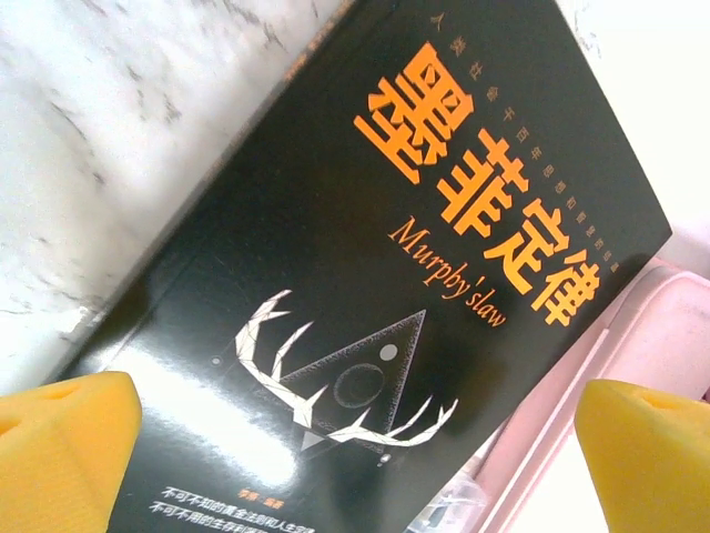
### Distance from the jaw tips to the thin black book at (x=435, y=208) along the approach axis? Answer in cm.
4.6

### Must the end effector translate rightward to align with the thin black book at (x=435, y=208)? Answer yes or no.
Yes

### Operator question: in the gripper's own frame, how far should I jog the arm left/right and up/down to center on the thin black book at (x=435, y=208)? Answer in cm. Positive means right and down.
[2.1, -2.7]

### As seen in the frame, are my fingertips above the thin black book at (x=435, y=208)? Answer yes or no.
No

